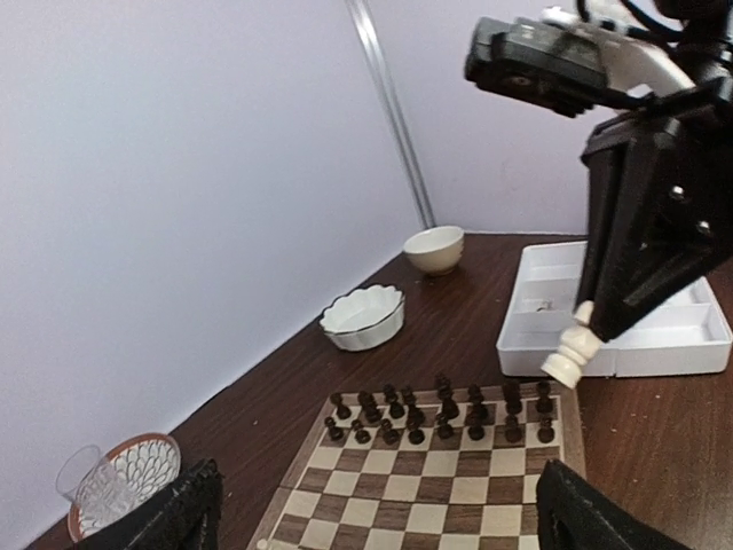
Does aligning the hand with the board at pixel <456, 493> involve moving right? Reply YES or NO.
YES
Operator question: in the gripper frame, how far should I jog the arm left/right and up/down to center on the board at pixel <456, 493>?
right by 6.4 centimeters / down by 18.9 centimeters
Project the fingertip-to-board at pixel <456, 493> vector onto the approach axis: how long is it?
12.8 centimeters
